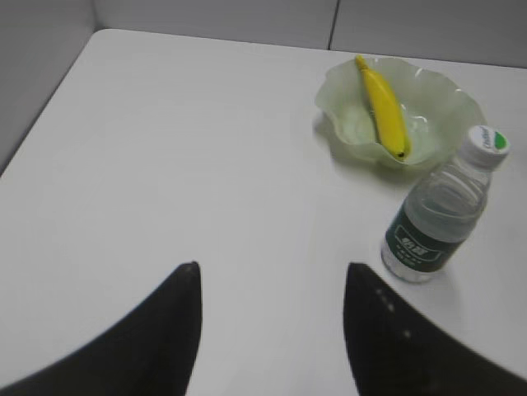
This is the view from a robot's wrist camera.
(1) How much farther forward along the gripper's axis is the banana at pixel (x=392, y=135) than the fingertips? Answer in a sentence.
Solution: The remaining forward travel before the fingers are even with the banana at pixel (x=392, y=135) is 37.0 cm.
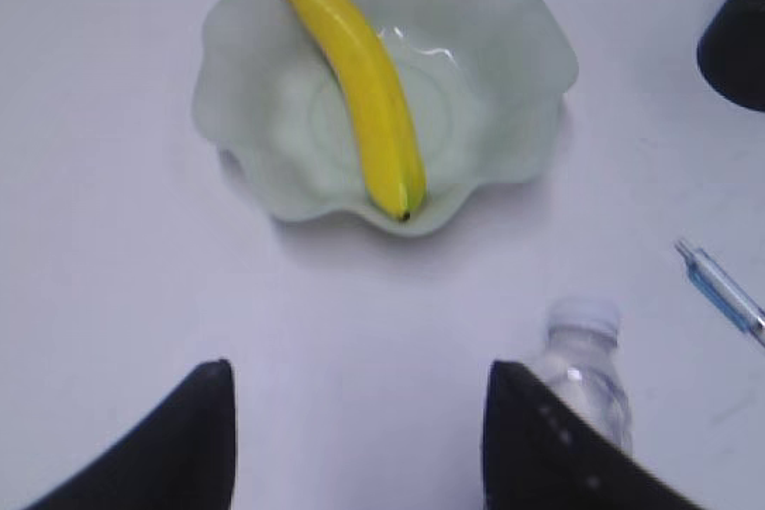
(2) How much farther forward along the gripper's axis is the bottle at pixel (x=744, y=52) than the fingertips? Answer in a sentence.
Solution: The remaining forward travel before the fingers are even with the bottle at pixel (x=744, y=52) is 32.0 cm.
